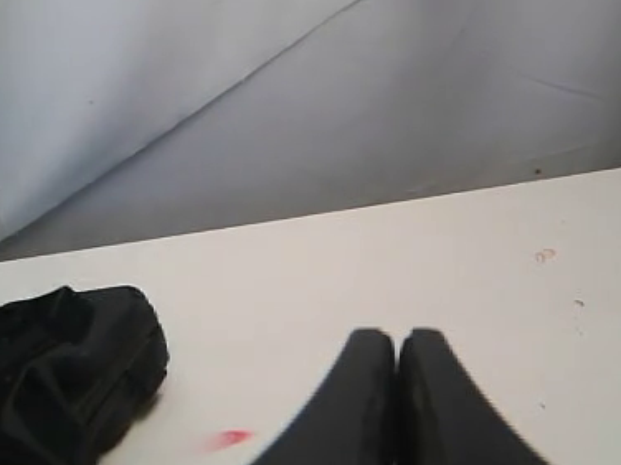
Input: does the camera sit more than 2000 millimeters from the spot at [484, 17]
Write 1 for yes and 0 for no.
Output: 0
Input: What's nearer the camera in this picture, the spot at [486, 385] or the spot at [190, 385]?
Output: The spot at [486, 385].
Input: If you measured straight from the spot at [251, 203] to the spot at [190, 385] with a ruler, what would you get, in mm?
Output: Roughly 514 millimeters.
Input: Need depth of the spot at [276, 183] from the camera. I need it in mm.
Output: Roughly 1011 millimeters.
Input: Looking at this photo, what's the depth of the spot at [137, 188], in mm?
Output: Roughly 1034 millimeters.
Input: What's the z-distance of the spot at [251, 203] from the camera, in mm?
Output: Roughly 1028 millimeters.
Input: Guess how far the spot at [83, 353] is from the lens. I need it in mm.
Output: Roughly 475 millimeters.
